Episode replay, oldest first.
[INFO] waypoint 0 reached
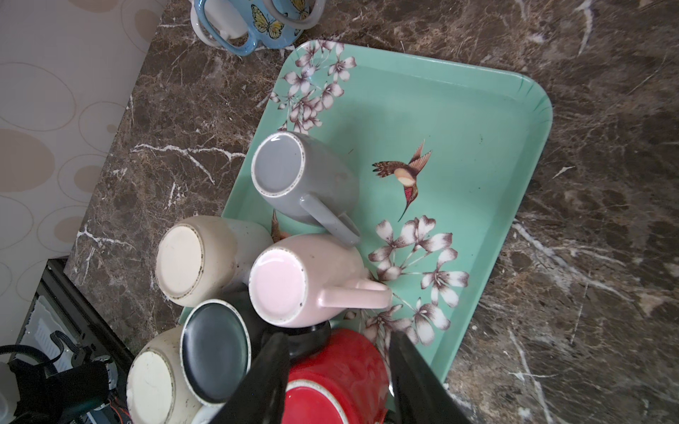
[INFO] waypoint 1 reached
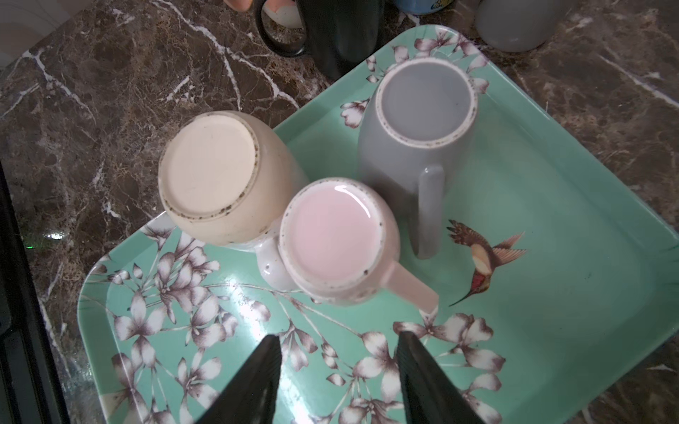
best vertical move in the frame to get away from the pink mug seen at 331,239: down
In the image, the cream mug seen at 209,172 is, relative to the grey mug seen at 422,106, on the left.
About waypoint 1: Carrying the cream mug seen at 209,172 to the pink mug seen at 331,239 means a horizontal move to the right in the frame.
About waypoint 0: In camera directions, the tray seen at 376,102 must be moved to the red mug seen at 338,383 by 45 mm left, 238 mm down and 107 mm back.
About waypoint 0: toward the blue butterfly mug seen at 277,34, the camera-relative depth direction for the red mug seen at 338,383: farther
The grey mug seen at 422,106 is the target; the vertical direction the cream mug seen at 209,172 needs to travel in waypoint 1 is up.
